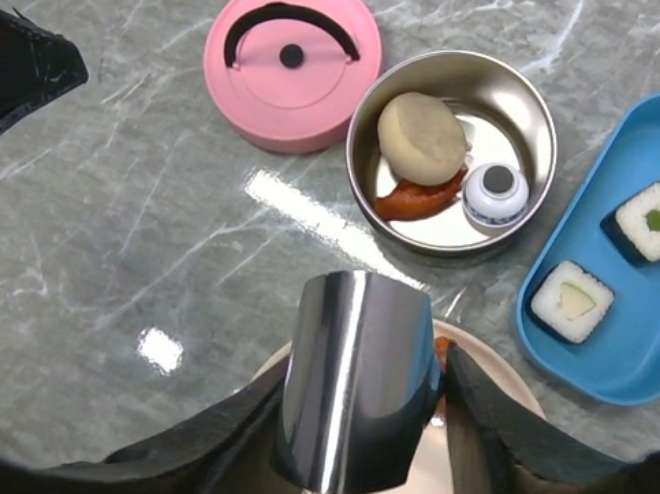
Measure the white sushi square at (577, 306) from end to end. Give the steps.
Actual span ≈ 4.0 cm
Edge pixels: (544, 281), (599, 322)
Span in the image = √((599 − 544)² + (322 − 281)²) = 69 px
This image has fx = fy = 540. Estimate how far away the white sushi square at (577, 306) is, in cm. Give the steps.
Depth = focal length × actual span / span in the image = 540 × 4.0 / 69 = 31.3 cm
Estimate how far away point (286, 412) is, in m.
0.105
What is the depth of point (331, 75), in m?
0.359
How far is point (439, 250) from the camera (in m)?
0.290
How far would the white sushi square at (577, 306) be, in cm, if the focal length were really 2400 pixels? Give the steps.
Depth = focal length × actual span / span in the image = 2400 × 4.0 / 69 = 139.1 cm
